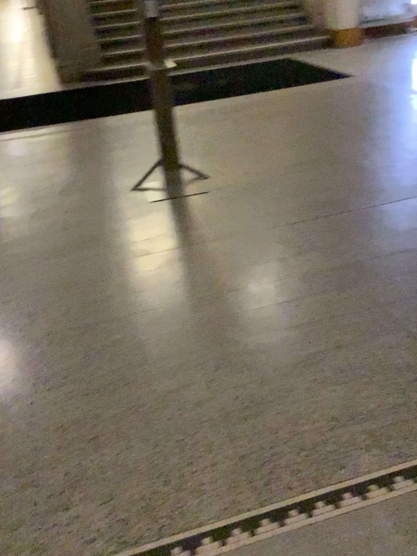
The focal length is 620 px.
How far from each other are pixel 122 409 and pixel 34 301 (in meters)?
1.00

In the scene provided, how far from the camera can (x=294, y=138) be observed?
489 centimetres

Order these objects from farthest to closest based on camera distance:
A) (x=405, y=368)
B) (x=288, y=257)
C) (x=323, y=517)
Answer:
(x=288, y=257) → (x=405, y=368) → (x=323, y=517)

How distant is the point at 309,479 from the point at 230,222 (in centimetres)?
196

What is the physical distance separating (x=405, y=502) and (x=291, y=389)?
1.92ft

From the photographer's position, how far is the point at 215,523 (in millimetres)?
1666

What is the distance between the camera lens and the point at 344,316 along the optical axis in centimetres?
252

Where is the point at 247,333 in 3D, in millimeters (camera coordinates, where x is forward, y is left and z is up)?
(2497, -159, -224)

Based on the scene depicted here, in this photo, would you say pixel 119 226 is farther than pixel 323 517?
Yes

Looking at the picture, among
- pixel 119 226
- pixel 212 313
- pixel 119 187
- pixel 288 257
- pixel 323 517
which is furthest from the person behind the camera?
pixel 119 187

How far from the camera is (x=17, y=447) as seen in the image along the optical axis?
6.75 ft

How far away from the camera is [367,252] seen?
2999 mm

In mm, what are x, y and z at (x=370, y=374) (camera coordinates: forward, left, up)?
(2174, -571, -340)

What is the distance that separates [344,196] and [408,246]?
78 cm

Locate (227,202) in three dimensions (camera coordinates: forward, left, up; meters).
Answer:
(3.81, -0.12, 0.47)

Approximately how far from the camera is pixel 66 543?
1.68 meters

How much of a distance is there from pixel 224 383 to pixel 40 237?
1860mm

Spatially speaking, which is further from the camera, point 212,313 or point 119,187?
point 119,187

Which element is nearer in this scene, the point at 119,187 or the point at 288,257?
the point at 288,257

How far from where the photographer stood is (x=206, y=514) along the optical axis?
1710 millimetres

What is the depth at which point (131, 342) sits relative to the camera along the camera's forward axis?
99.8 inches

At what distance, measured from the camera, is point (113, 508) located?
69.8 inches

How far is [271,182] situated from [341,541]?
2.79 metres
